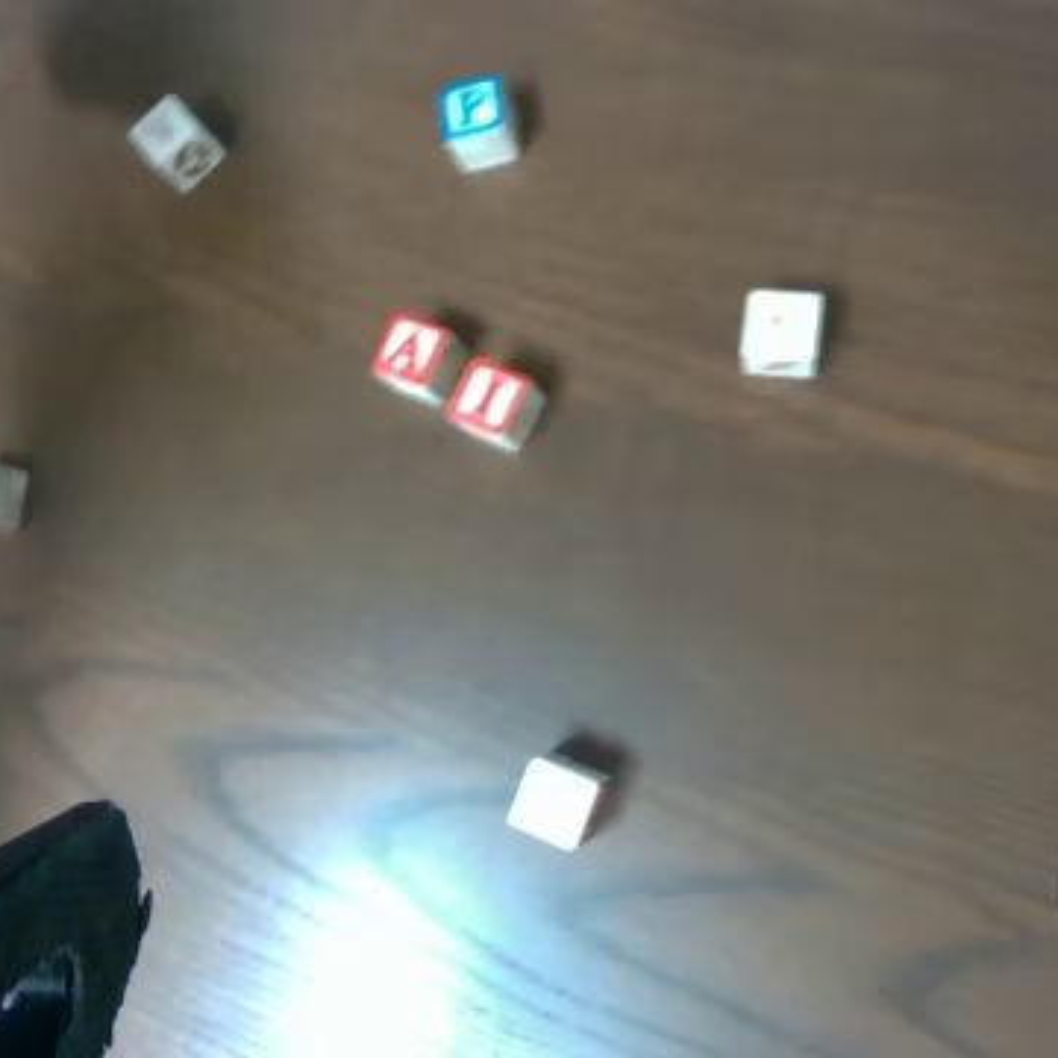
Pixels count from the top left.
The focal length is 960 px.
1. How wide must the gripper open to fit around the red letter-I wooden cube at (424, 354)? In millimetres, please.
38 millimetres.
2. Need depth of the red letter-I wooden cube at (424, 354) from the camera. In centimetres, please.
44.3 centimetres.
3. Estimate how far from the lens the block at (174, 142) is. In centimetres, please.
49.5 centimetres.
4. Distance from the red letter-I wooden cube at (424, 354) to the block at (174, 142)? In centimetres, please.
19.1 centimetres.
